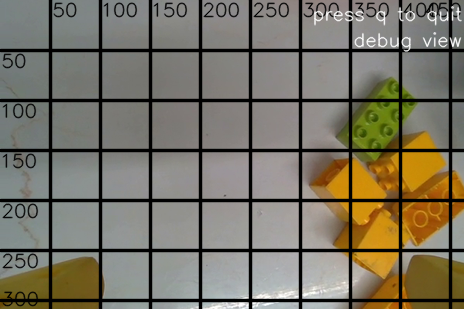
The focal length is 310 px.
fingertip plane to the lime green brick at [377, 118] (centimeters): 16
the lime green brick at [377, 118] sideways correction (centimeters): right 10
